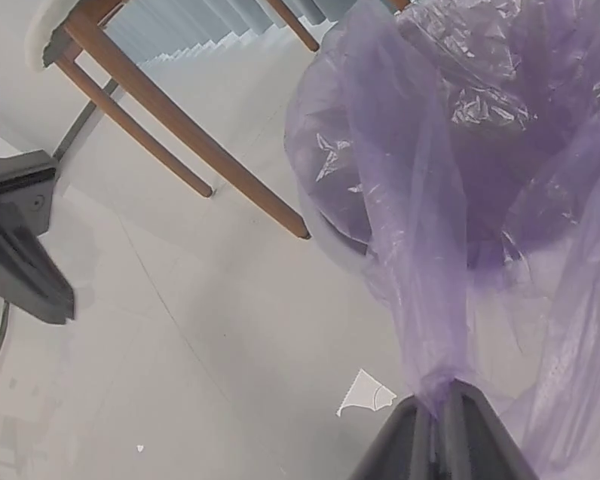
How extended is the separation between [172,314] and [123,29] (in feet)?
6.907

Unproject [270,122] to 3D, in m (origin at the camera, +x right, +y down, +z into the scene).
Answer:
(-0.071, -0.254, 0.864)

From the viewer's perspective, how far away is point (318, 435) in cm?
43.6

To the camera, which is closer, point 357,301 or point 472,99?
point 472,99

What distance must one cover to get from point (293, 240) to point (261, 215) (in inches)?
4.65

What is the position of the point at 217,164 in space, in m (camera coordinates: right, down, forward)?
(-0.105, -0.091, 0.501)

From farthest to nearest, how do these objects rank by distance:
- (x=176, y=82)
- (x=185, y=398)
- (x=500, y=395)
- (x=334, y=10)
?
(x=176, y=82), (x=334, y=10), (x=185, y=398), (x=500, y=395)

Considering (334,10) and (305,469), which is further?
(334,10)

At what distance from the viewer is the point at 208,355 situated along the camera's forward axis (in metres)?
0.646

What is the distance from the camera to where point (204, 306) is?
2.338ft

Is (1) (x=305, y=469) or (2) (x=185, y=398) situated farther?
(2) (x=185, y=398)

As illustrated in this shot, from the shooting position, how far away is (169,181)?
3.674 feet

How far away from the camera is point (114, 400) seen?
0.830 meters

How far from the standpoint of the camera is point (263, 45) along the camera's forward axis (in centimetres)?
115.3

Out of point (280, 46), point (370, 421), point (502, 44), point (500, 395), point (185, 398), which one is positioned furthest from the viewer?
point (280, 46)

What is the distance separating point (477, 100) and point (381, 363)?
29.6 centimetres

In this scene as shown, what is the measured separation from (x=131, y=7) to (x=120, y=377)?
5.539 ft

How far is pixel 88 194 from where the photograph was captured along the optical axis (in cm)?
181.8

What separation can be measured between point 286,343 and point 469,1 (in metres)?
0.452

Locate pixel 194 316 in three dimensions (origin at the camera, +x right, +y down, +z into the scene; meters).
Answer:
(-0.191, 0.135, 0.725)

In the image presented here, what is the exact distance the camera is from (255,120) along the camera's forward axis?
0.921 metres

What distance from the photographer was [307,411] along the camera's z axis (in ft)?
1.514

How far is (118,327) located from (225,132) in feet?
1.748
